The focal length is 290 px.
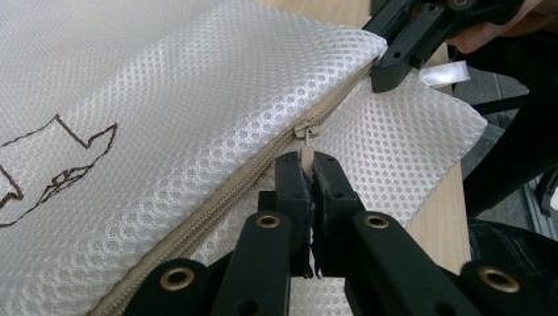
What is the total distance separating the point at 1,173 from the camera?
0.139 m

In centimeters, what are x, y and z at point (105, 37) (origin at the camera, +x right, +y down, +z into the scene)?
(-12.4, -8.6, 20.3)

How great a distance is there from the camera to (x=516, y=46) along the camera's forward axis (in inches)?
10.60

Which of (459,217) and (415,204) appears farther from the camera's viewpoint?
(459,217)

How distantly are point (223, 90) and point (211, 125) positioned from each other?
0.031 meters

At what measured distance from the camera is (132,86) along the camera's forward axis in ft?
0.558

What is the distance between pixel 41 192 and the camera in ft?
0.417

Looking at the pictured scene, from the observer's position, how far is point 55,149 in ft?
0.479

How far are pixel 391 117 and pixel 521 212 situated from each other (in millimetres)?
1170

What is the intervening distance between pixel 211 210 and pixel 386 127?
0.294 feet

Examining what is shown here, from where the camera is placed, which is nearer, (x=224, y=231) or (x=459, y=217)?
(x=224, y=231)

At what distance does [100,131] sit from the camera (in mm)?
151

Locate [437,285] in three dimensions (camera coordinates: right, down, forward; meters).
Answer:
(0.028, 0.023, 0.051)

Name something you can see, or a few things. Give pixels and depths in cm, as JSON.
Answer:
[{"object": "slider", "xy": [305, 129], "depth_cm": 11.4}, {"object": "brown line drawing", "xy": [58, 161], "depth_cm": 14.0}]

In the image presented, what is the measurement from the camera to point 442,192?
7.92 inches

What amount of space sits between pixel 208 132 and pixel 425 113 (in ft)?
0.340

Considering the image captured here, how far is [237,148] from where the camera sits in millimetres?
106

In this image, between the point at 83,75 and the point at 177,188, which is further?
the point at 83,75
